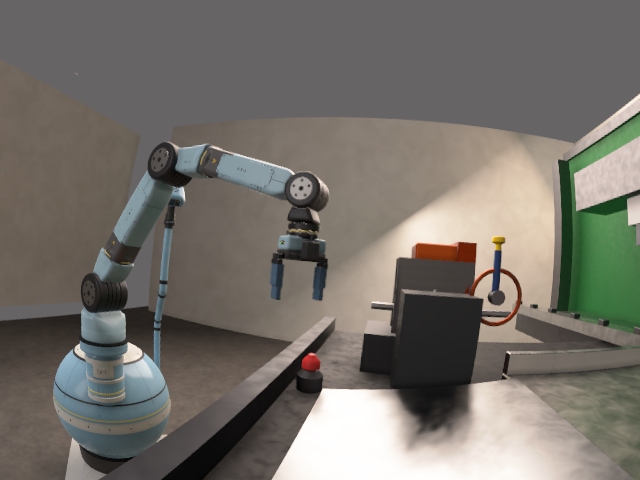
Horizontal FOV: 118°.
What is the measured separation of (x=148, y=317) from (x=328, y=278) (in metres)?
2.97

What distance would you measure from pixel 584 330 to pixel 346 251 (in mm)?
3261

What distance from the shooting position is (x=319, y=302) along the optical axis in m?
4.30

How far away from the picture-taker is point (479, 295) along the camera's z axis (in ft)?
12.67

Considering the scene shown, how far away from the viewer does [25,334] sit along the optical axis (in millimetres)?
2220

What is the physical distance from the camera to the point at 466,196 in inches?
158.18

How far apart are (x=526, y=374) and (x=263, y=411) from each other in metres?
0.65

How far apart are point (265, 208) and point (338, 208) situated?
1.10 metres

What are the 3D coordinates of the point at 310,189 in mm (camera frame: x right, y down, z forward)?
(-20, -104, 635)

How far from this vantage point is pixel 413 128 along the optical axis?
4252 mm

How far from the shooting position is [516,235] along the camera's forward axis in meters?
3.82

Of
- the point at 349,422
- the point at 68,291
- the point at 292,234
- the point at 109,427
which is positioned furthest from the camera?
the point at 68,291

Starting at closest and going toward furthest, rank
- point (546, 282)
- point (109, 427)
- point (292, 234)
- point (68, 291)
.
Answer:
point (292, 234) → point (109, 427) → point (546, 282) → point (68, 291)

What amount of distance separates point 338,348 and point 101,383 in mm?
864

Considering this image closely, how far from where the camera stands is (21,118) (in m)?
2.77

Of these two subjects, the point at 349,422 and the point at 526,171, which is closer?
the point at 349,422

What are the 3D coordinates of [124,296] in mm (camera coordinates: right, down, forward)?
(-657, 190, 891)

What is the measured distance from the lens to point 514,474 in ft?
0.88

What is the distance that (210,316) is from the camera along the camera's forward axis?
4.62 metres

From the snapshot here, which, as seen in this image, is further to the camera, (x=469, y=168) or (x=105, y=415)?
(x=469, y=168)

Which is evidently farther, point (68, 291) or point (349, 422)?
point (68, 291)

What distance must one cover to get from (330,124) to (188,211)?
2.71 meters

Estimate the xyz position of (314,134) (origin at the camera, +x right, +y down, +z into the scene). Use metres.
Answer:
(-0.084, -1.604, 4.544)
